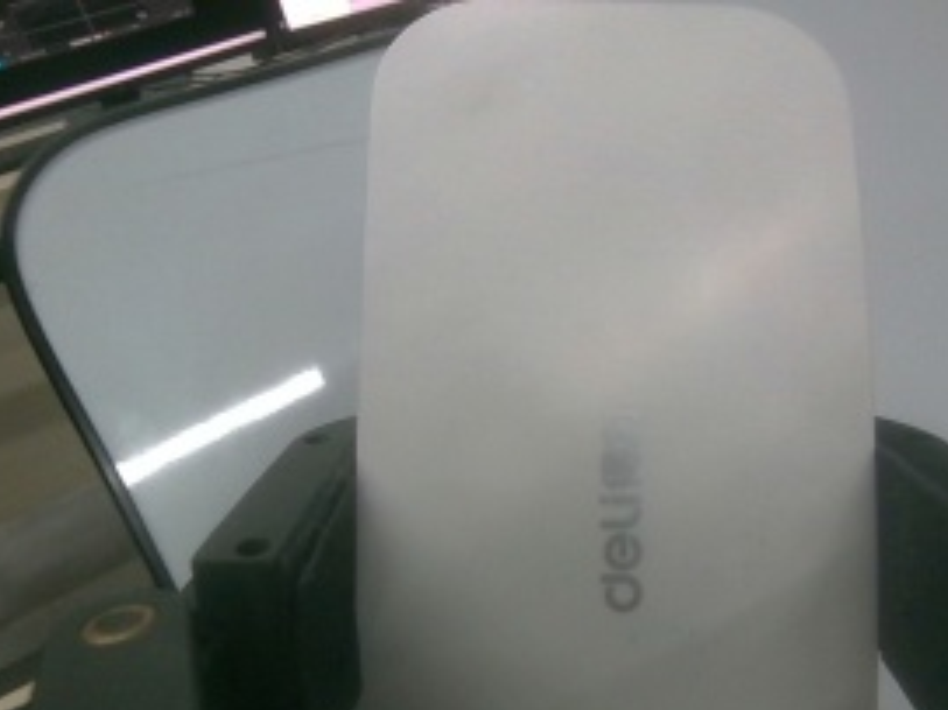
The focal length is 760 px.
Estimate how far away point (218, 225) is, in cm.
17.2
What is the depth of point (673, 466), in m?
0.086
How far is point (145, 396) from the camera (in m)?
0.160
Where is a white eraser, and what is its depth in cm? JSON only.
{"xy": [620, 417], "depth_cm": 8.6}
